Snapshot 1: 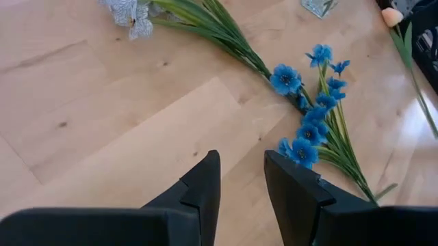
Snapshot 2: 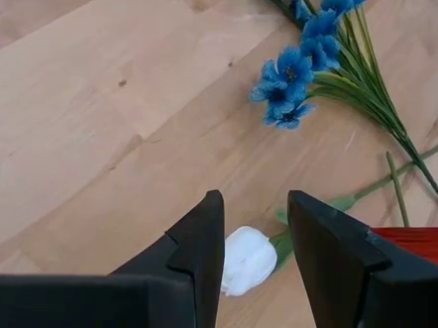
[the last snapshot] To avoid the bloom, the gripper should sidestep left.
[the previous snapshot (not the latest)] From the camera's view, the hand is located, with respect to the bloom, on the left.
